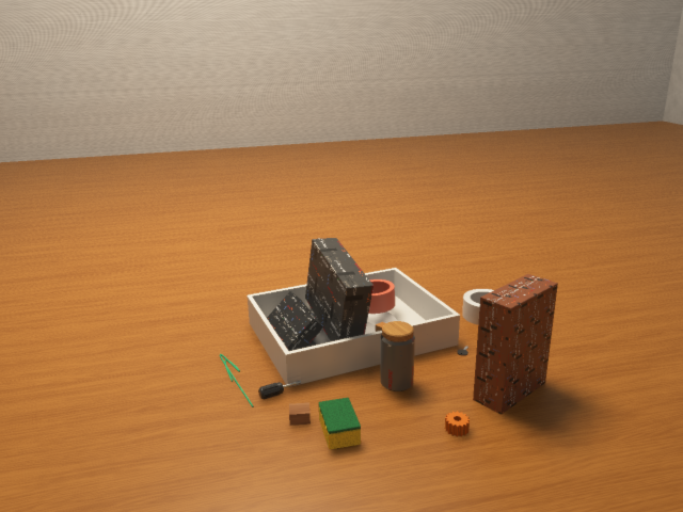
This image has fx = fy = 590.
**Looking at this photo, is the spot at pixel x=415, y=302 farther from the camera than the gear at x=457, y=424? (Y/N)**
Y

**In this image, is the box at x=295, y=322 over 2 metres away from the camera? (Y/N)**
N

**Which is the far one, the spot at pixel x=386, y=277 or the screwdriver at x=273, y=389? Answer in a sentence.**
The spot at pixel x=386, y=277 is more distant.

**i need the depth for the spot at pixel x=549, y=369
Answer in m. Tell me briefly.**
Roughly 1.21 metres from the viewpoint.

